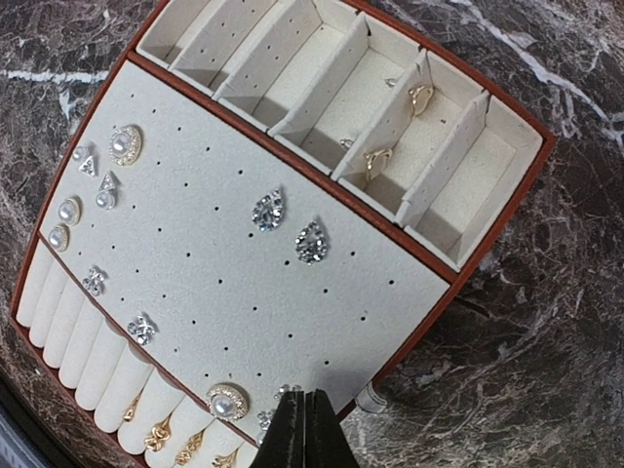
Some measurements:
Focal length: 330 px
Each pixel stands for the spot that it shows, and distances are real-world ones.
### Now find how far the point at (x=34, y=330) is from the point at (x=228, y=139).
approx. 14.0 cm

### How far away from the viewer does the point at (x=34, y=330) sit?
approx. 12.8 cm

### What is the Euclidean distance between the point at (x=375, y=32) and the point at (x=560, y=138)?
approx. 8.6 cm

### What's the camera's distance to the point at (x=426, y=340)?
approx. 11.8 cm

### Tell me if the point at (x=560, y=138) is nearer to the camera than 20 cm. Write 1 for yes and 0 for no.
1

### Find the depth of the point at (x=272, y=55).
approx. 10.9 cm

